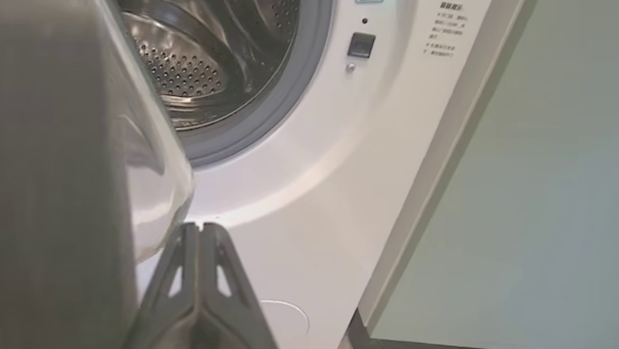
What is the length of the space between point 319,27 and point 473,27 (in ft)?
0.437

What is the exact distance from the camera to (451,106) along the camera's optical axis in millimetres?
518

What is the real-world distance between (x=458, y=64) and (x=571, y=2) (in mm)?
105

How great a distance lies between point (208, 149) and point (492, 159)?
30.2cm

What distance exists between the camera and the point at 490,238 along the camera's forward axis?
0.607 metres

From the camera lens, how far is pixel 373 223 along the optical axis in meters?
0.561

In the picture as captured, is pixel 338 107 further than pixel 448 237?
No

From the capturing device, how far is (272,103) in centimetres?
48.0

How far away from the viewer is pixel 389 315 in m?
0.666

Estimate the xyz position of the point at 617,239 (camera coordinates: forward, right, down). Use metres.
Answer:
(0.640, 0.371, 0.079)

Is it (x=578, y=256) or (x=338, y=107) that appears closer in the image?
(x=338, y=107)

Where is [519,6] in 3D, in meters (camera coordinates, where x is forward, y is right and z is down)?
(0.455, 0.183, -0.150)

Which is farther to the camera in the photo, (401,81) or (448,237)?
(448,237)

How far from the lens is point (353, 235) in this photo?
569mm

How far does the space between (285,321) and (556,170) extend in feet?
1.217

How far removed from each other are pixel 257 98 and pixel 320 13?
4.23 inches

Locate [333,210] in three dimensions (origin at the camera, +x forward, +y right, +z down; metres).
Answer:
(0.544, 0.026, 0.041)

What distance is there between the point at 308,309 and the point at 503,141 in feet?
1.028

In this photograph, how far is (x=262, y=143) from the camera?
1.660ft

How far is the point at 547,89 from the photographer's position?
0.503m

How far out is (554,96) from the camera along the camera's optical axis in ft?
1.669
